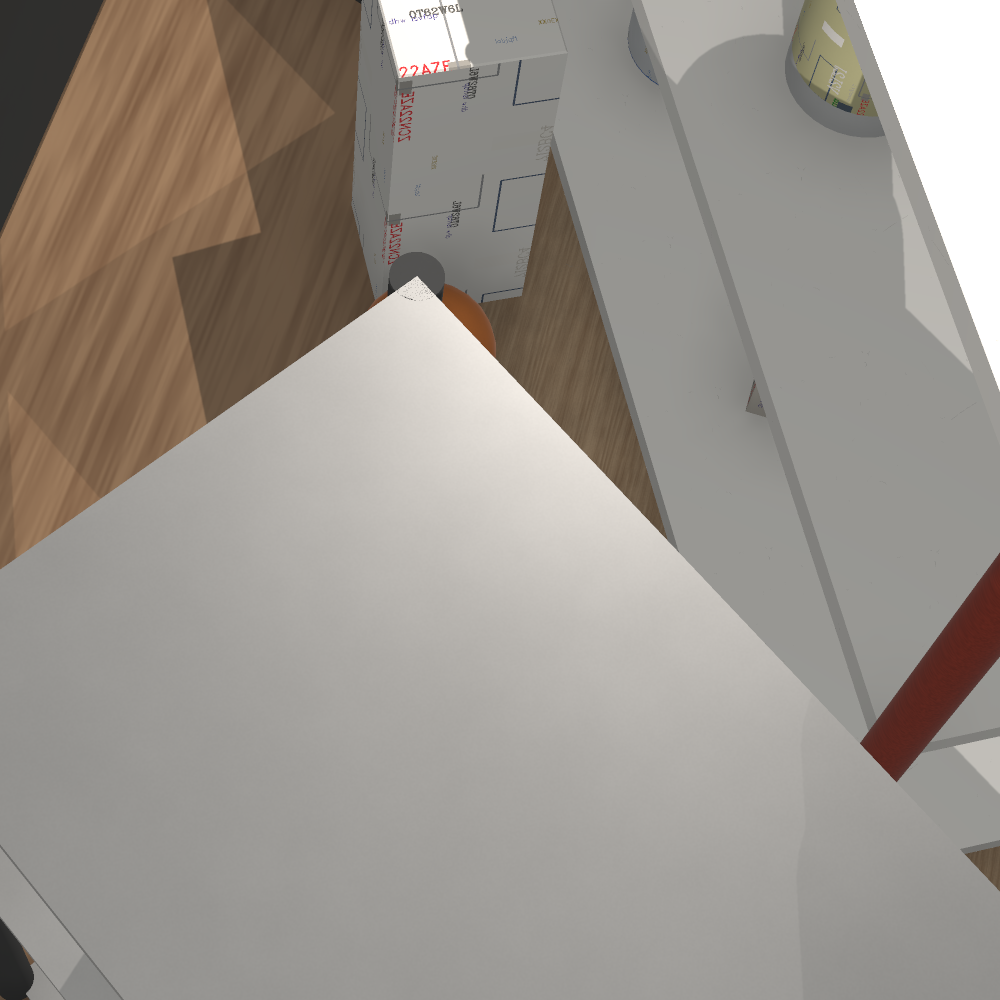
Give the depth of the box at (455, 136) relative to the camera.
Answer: Roughly 37.6 inches
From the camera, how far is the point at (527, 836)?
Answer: Roughly 23.4 inches
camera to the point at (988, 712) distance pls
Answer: Roughly 31.8 inches
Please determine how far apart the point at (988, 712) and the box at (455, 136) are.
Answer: Roughly 13.3 inches
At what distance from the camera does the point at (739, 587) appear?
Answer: Roughly 40.6 inches
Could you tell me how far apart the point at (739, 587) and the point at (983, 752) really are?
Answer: Roughly 5.2 inches
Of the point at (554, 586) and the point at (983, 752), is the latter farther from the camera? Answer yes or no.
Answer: Yes
